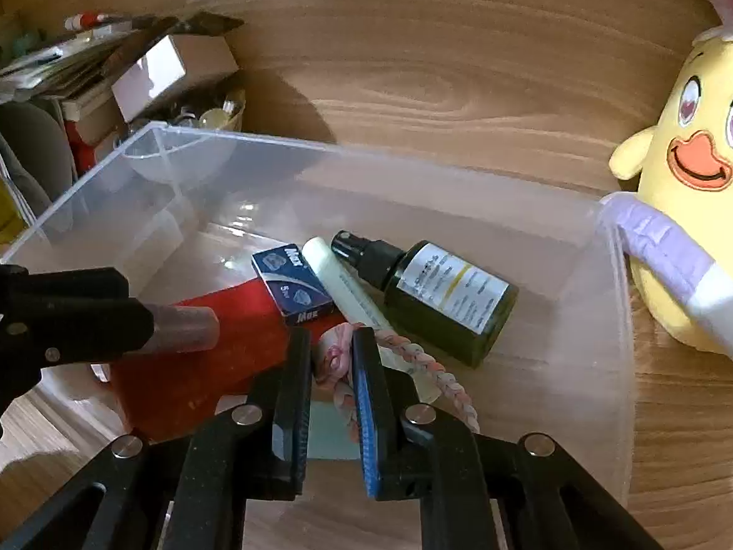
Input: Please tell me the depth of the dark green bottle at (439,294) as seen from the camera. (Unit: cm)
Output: 15.4 centimetres
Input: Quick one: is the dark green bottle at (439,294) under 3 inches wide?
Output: Yes
